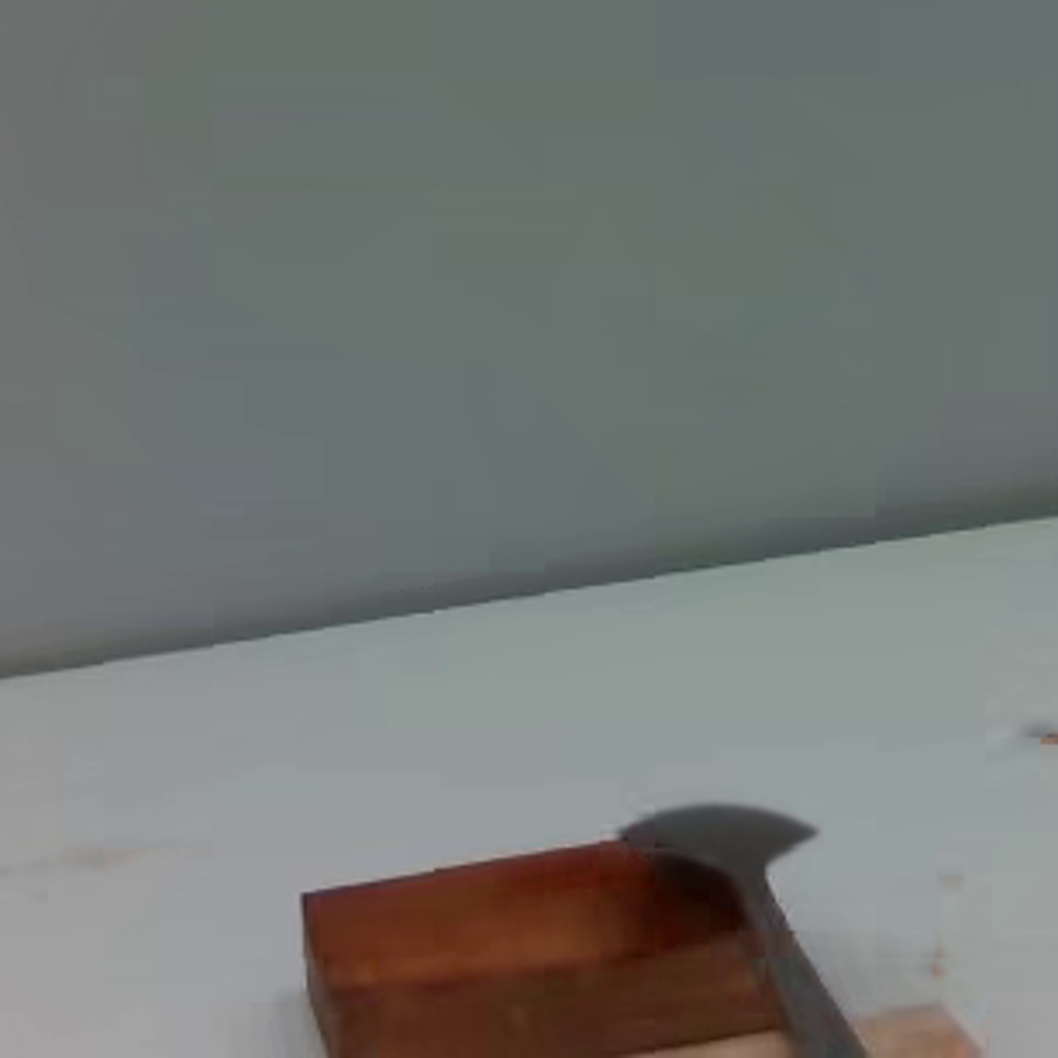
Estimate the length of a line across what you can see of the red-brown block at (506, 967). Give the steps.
Real span ~ 5.9 cm
Edges: (315, 999), (747, 927)
Span in the image = sqrt((747 - 315)**2 + (999 - 927)**2) = 438 px
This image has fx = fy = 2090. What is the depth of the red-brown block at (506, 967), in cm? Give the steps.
Depth = focal length * real span / span in the image = 2090 * 5.9 / 438 = 28.2 cm
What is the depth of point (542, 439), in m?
0.445
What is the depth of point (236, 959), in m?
0.313
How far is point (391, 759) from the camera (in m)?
0.375
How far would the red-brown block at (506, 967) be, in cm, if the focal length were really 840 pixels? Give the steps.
Depth = focal length * real span / span in the image = 840 * 5.9 / 438 = 11.3 cm
